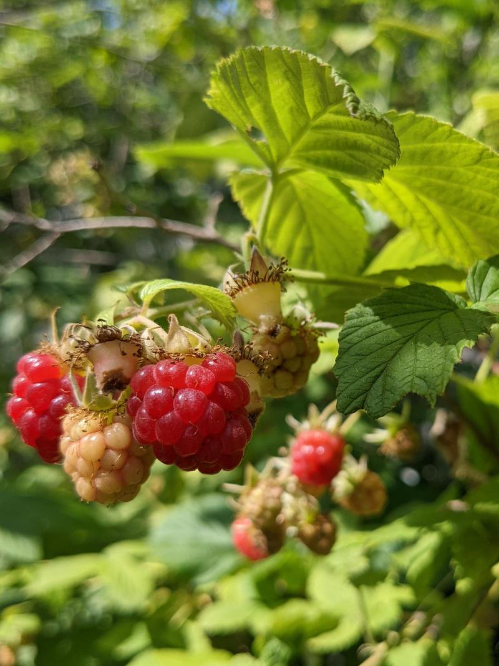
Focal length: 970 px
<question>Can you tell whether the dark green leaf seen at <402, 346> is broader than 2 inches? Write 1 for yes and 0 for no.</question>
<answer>0</answer>
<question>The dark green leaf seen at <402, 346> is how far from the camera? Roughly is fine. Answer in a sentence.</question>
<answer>Measured from the camera, the dark green leaf seen at <402, 346> is 6 inches away.</answer>
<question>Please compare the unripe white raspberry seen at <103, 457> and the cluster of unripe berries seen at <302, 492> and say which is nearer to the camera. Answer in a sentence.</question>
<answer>Between the unripe white raspberry seen at <103, 457> and the cluster of unripe berries seen at <302, 492>, the lens is nearest to the unripe white raspberry.</answer>
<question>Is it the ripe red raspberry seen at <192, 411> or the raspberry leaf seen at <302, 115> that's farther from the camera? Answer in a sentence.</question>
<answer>Between the ripe red raspberry seen at <192, 411> and the raspberry leaf seen at <302, 115>, the object deeper in the scene is the raspberry leaf.</answer>
